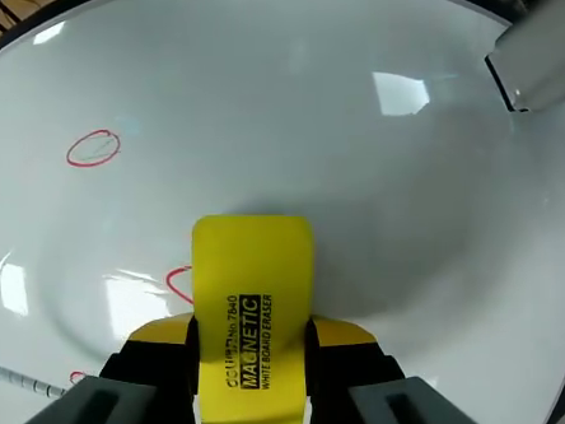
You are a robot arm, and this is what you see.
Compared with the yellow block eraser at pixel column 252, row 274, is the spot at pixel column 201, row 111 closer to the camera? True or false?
False.
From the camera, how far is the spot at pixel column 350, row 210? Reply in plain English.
It's roughly 0.134 meters from the lens.
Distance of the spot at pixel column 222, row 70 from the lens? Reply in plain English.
Around 0.137 meters.
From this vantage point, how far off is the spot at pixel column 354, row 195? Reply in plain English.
Close to 0.135 meters.
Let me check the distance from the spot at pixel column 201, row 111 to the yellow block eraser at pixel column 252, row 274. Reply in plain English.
I'd say 0.093 meters.
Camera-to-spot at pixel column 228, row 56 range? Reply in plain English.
0.138 meters or so.
